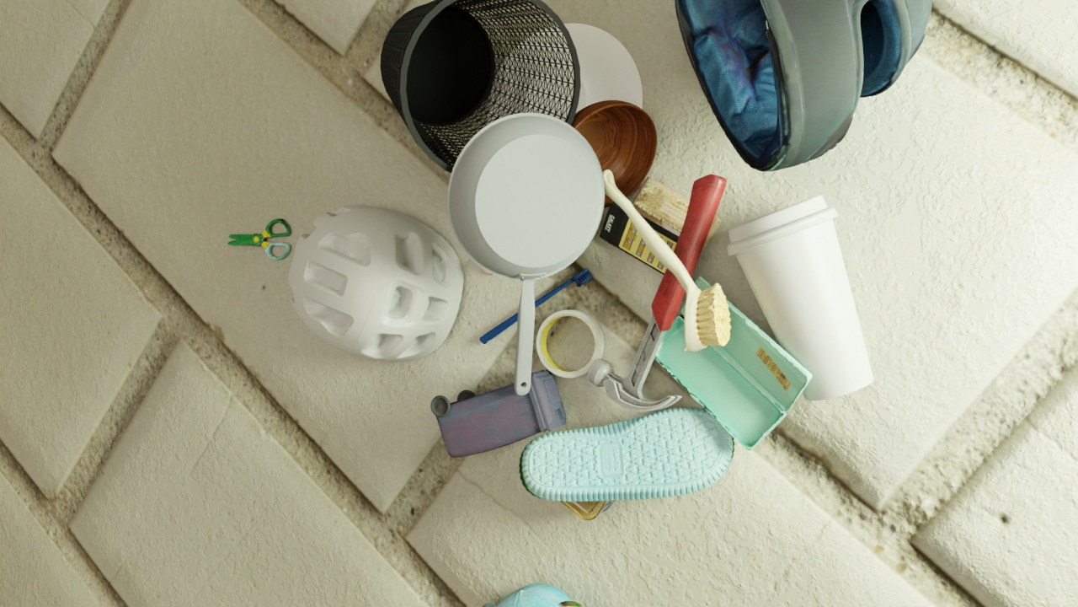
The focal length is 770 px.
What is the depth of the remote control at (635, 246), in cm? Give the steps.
Opposite edges: (606, 207), (675, 246)
Real size parallel to the image plane: about 10.4 cm
Apparent size = sqrt((675 - 606)^2 + (246 - 207)^2) = 79 px
Distance = focal length * real size / apparent size = 770 * 10.4 / 79 = 101.4 cm
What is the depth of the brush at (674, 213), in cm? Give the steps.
Opposite edges: (639, 190), (714, 235)
Real size parallel to the image plane: about 11.4 cm
Apparent size = sqrt((714 - 639)^2 + (235 - 190)^2) = 87 px
Distance = focal length * real size / apparent size = 770 * 11.4 / 87 = 100.9 cm
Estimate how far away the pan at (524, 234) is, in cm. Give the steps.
Opposite edges: (602, 172), (513, 387)
Real size parallel to the image plane: about 28.4 cm
Apparent size = sqrt((602 - 513)^2 + (387 - 172)^2) = 233 px
Distance = focal length * real size / apparent size = 770 * 28.4 / 233 = 93.9 cm
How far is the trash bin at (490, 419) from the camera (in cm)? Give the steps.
Opposite edges: (440, 429), (561, 399)
Real size parallel to the image plane: about 17.3 cm
Apparent size = sqrt((561 - 440)^2 + (429 - 399)^2) = 125 px
Distance = focal length * real size / apparent size = 770 * 17.3 / 125 = 106.6 cm
